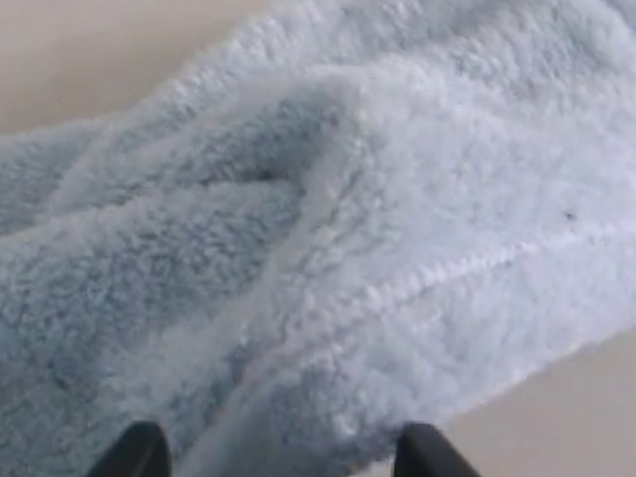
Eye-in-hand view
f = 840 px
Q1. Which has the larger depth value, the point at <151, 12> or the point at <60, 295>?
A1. The point at <151, 12> is the farther one.

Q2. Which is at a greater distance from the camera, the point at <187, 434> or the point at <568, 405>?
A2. The point at <568, 405>, by depth.

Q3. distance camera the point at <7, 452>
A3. The point at <7, 452> sits about 0.165 m away.

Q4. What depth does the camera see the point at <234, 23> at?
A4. 0.225 m.

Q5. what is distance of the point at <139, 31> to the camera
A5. Approximately 0.224 m.

